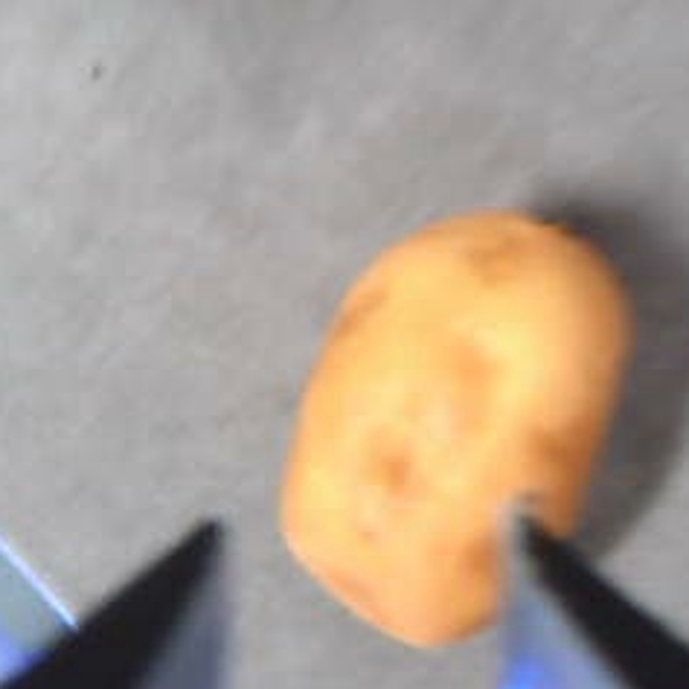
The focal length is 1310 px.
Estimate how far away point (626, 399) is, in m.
0.297
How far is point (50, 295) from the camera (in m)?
0.348
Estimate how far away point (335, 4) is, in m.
0.330
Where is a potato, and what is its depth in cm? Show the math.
Location: (463, 385)
Opposite edges: (382, 630), (521, 213)
Apparent size = sqrt((521 - 382)^2 + (630 - 213)^2) = 440 px
Physical size ≈ 9.1 cm
Distance = focal length * physical size / apparent size = 1310 * 9.1 / 440 = 27.1 cm
